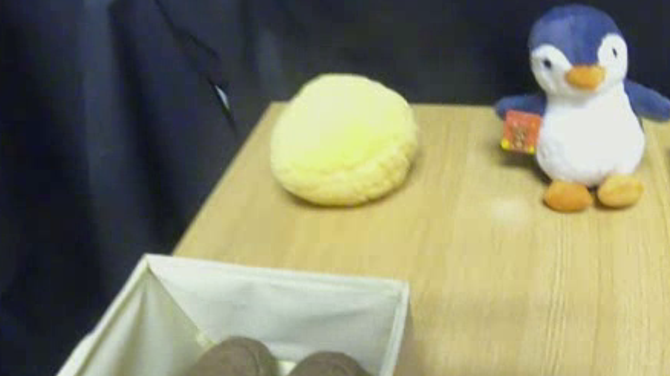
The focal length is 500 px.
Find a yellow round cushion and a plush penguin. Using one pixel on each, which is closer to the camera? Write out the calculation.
Yellow round cushion: pixel (349, 133), depth: about 50.7 cm
Plush penguin: pixel (594, 103), depth: about 41.8 cm
Compare the depths: 41.8 < 50.7
Closer: plush penguin
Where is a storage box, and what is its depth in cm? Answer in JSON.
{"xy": [191, 301], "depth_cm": 37.3}
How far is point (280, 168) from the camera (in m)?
0.55
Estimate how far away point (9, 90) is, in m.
0.69
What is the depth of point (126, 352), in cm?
33.9
